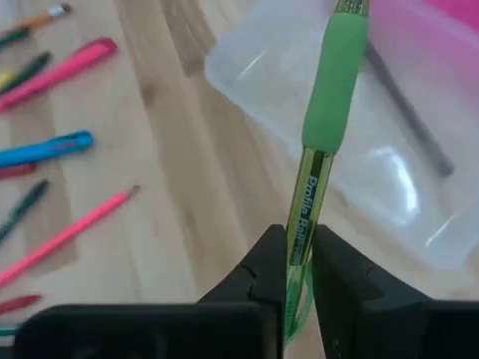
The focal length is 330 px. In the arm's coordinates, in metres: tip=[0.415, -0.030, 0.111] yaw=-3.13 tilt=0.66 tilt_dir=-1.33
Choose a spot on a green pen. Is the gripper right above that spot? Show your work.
Green pen: at (327, 95)
Where the gripper would land: (309, 257)
Gap right in the image: about 0.012 m
Gap up in the image: about 0.033 m
Image right, in the arm's axes = (cos(yaw), sin(yaw)) = (cos(-3.13), sin(-3.13)) = (-1.000, -0.012)
Image up, in the arm's axes = (-sin(yaw), cos(yaw)) = (0.012, -1.000)
Move = gap right * image right + gap up * image up = 0.012 * (-1.000, -0.012) + 0.033 * (0.012, -1.000) = (-0.012, -0.033) m
New position = tip + move = (0.415, -0.030) + (-0.012, -0.033) = (0.403, -0.063) m
Distance to move = sqrt((-0.012)^2 + (-0.033)^2) = 0.035 m
Lined up (within 0.02 m)? 0.035 >= 0.02, so no
